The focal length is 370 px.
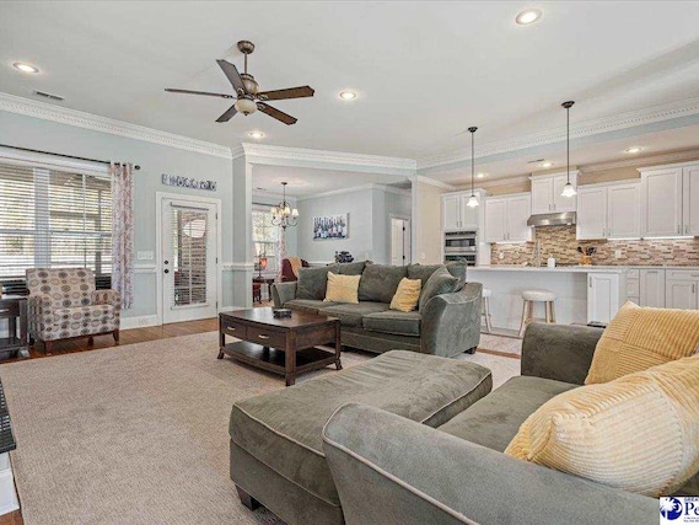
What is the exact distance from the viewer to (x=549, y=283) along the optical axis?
16.0 feet

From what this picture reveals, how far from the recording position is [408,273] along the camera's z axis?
14.4 feet

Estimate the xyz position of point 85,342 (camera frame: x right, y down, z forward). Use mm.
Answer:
(-3249, 982, 4577)

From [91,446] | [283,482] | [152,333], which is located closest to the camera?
[283,482]

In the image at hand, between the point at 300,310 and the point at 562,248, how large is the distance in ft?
16.5

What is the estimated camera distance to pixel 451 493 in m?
0.71

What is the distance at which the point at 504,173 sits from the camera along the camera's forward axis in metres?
6.88

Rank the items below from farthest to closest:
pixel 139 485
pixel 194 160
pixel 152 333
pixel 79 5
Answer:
pixel 194 160
pixel 152 333
pixel 79 5
pixel 139 485

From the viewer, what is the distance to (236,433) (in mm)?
1524

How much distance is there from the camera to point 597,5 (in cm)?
276

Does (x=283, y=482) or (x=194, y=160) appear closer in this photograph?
(x=283, y=482)

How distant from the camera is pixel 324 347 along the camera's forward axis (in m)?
4.15

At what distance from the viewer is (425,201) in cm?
745

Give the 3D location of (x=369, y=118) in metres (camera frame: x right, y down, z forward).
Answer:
(0.27, -1.95, 5.04)

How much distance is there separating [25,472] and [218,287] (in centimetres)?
467

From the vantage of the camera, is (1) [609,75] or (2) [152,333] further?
(2) [152,333]

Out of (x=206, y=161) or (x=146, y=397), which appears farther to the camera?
(x=206, y=161)

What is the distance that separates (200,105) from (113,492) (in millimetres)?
4211

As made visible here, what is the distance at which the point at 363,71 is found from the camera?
3787mm

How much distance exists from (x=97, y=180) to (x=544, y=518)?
6.11 metres

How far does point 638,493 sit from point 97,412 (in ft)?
9.80

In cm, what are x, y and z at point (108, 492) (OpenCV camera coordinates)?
(-109, 104, 169)

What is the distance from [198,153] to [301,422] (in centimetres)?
581
